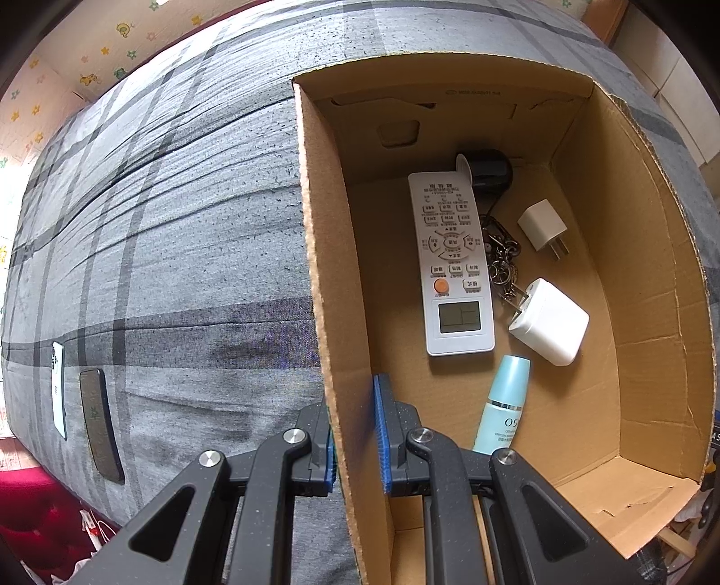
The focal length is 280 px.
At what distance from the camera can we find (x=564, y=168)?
17.3 cm

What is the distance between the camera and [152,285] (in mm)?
239

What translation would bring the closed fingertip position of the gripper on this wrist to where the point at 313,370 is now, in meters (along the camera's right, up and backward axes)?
(-0.030, -0.008, -0.064)

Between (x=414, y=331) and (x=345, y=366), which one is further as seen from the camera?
(x=414, y=331)

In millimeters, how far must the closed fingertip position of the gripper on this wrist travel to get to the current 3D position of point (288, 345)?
87

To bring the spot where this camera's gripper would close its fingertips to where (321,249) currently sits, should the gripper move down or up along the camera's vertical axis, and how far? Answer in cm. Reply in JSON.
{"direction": "up", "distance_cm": 5.6}

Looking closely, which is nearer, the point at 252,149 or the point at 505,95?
the point at 505,95

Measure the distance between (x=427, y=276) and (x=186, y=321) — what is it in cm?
21.1

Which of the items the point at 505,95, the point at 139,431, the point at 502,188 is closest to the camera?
the point at 505,95

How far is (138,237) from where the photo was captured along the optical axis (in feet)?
0.84

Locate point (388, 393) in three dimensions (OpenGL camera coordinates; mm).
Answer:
(13, -32, -104)

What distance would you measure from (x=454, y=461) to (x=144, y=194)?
427mm

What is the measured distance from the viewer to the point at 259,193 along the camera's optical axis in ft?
0.76

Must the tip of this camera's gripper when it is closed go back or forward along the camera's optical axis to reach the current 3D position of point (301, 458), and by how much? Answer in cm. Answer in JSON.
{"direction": "back", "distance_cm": 5.7}

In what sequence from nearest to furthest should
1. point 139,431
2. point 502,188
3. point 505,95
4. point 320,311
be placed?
1. point 320,311
2. point 505,95
3. point 502,188
4. point 139,431

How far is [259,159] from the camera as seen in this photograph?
0.791ft

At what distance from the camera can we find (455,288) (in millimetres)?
171

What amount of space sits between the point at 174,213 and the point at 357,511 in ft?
1.06

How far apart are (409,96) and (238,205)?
0.595 feet

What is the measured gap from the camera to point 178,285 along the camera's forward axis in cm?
23.1

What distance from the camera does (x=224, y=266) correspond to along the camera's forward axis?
0.739 ft

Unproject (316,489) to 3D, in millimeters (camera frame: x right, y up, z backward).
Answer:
(-11, -51, -66)

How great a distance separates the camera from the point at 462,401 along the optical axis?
0.567 feet

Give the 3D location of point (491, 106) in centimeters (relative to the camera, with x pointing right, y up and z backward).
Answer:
(9.4, 14.1, -13.5)

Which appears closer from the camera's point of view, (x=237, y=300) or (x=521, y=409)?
(x=521, y=409)

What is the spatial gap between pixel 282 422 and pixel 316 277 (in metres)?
0.15
